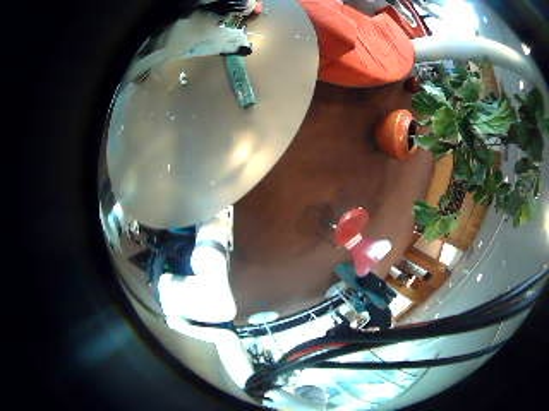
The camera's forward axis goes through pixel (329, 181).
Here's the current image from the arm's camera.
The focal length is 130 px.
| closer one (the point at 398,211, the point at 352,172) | The point at 352,172 |
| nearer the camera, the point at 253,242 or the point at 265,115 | The point at 265,115 |
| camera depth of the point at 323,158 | 1.32 m |
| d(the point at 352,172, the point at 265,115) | 1.41 m |
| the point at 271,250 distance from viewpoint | 1.25 m |
